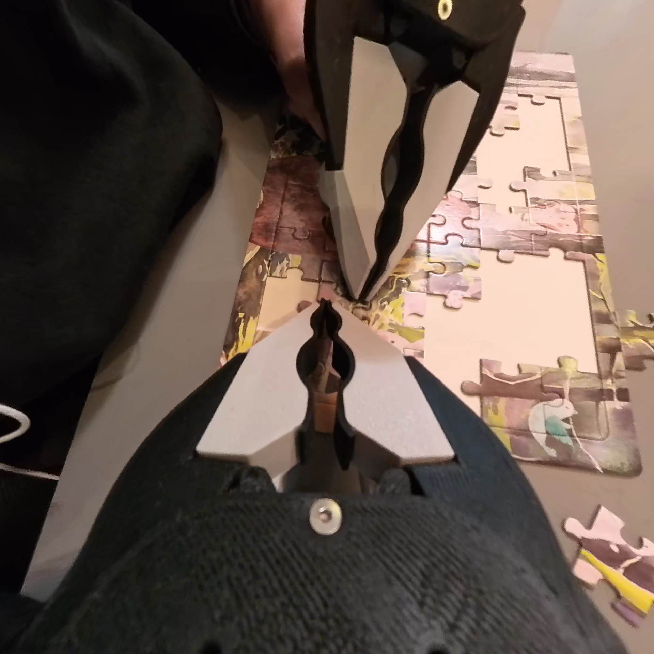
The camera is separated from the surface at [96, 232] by thirteen centimetres.
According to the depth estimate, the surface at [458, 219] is eighteen centimetres from the camera.
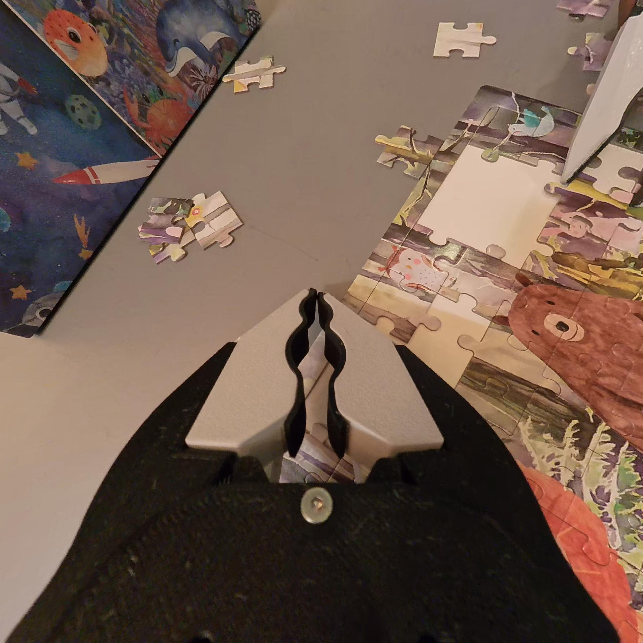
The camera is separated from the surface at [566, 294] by fourteen centimetres.
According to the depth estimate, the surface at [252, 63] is twenty-two centimetres from the camera.
